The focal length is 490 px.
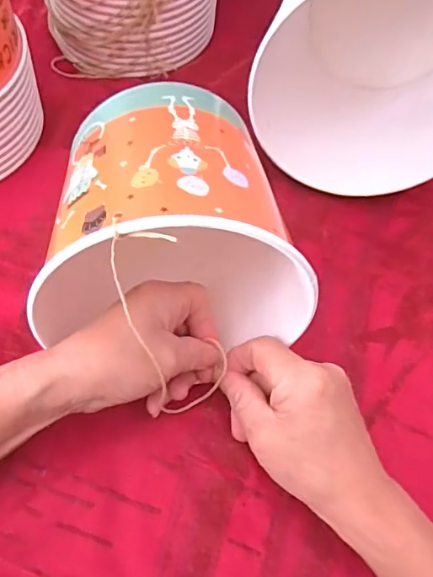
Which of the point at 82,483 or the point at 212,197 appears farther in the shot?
the point at 82,483

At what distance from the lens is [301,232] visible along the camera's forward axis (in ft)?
1.40

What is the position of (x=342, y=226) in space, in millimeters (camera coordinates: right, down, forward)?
(98, -47, 441)

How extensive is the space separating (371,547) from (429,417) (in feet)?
0.42

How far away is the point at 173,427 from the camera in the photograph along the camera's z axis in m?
0.33

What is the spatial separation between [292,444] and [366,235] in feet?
0.72

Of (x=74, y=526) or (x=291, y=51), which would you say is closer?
(x=74, y=526)

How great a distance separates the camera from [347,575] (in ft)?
1.01

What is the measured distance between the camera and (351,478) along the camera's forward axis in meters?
0.28

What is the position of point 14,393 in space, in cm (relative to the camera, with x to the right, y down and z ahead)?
(-11.3, 5.9, 25.5)

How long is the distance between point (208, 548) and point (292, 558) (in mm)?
54

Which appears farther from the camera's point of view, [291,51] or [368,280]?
[291,51]

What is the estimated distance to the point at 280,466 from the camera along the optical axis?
0.29 m

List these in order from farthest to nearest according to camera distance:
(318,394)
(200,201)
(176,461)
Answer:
1. (176,461)
2. (318,394)
3. (200,201)

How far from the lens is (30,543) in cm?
27.7

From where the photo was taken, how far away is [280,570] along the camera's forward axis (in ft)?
0.99

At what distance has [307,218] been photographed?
436mm

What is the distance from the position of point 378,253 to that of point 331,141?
0.10 metres

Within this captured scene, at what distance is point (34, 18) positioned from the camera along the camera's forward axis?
54.2cm

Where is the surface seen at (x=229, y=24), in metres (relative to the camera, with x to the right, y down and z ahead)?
(0.005, -0.273, 0.575)

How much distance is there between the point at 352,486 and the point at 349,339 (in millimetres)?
134

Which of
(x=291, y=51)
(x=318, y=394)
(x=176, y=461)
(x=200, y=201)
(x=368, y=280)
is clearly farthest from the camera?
(x=291, y=51)

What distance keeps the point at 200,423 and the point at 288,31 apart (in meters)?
0.35
